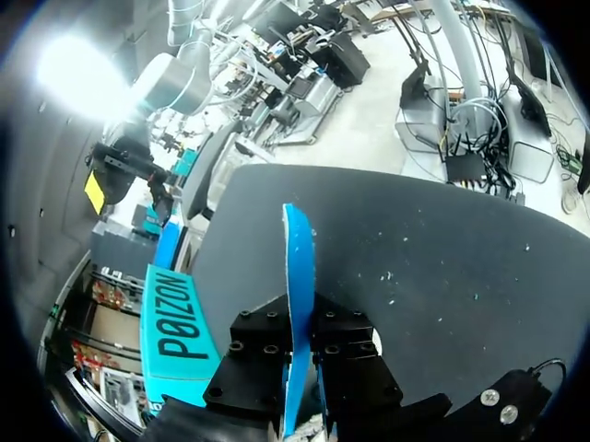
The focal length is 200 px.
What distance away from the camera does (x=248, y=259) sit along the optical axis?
340 mm

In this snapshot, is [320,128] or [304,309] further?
[320,128]

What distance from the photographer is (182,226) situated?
44.50 inches

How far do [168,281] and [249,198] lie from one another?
0.348 metres

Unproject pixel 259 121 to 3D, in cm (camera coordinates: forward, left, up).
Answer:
(268.4, 64.6, 165.6)

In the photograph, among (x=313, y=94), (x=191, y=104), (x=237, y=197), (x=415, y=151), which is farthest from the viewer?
(x=313, y=94)

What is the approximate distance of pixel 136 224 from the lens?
52.20 inches

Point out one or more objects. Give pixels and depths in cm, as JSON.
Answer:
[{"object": "blue insole", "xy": [297, 276], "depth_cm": 7.6}]

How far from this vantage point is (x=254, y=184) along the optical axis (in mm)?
434

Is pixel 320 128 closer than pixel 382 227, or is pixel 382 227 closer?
pixel 382 227

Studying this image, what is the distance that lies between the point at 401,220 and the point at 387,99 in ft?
5.098

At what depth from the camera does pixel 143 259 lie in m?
1.264

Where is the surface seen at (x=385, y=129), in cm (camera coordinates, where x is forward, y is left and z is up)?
(112.3, -58.1, 66.7)

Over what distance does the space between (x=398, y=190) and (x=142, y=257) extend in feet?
6.059

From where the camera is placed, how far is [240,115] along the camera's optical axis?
2.841 metres

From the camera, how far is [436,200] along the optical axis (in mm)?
152

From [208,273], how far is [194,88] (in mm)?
439

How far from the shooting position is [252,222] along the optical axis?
376 mm
